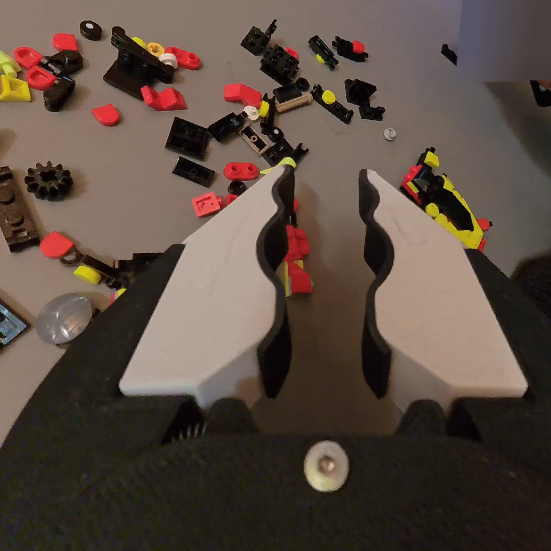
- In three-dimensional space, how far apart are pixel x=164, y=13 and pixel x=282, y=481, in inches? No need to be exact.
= 8
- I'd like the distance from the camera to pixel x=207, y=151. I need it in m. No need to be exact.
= 0.17
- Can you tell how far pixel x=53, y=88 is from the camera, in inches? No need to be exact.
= 6
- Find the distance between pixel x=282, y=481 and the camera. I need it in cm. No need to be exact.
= 5
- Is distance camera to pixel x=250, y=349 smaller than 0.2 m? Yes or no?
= Yes.
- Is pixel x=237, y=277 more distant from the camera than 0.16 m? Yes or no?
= No.
